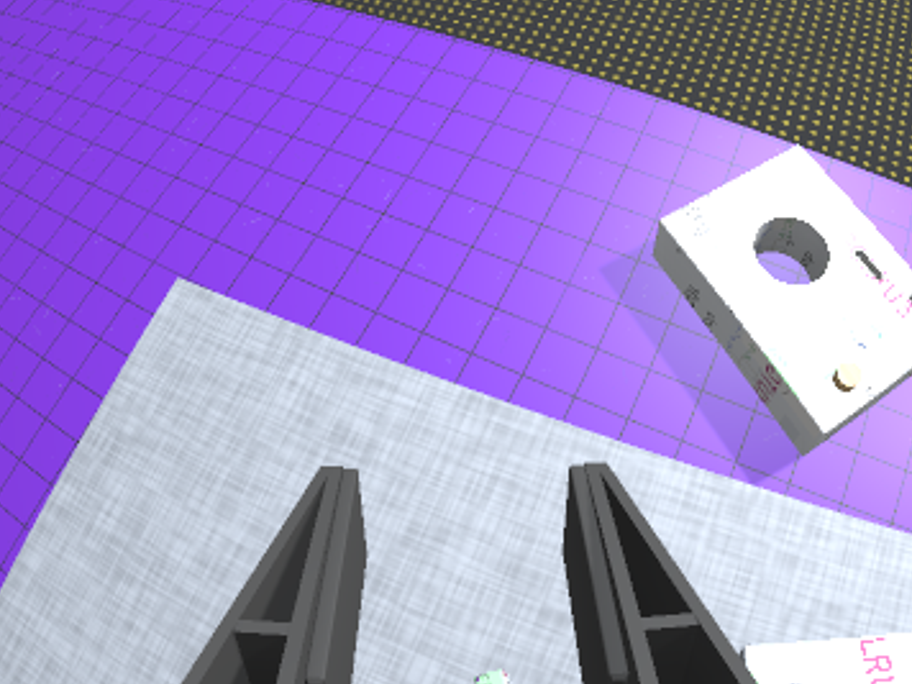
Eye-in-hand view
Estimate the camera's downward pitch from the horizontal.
64°

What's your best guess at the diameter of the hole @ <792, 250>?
39 millimetres

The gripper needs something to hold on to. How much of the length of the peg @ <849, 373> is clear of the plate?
7 millimetres

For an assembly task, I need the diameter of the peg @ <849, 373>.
12 millimetres

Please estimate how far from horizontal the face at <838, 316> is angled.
0°

